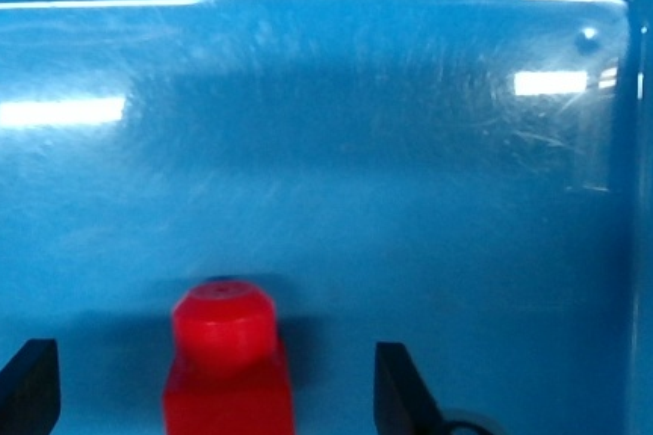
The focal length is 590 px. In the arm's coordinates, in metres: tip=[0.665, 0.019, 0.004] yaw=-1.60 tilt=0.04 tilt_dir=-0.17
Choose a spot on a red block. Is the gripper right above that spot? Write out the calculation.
Red block: at (230, 394)
Where the gripper would land: (215, 381)
Offset right in the image ≈ 0.006 m
Offset up in the image ≈ 0.007 m (measured in the arm's xy plane; from this camera angle, the point appears below the landing spot)
Image right, in the arm's axes = (cos(yaw), sin(yaw)) = (cos(-1.60), sin(-1.60)) = (-0.029, -1.000)
Image up, in the arm's axes = (-sin(yaw), cos(yaw)) = (1.000, -0.029)
Move = offset right × image right + offset up × image up = 0.006 × (-0.029, -1.000) + 0.007 × (1.000, -0.029) = (0.007, -0.006) m
Target = tip + move = (0.665, 0.019) + (0.007, -0.006) = (0.672, 0.013) m
Length of the move = √(0.007² + (-0.006)²) = 0.009 m
Lined up (within 0.02 m)? 0.009 < 0.02, so yes
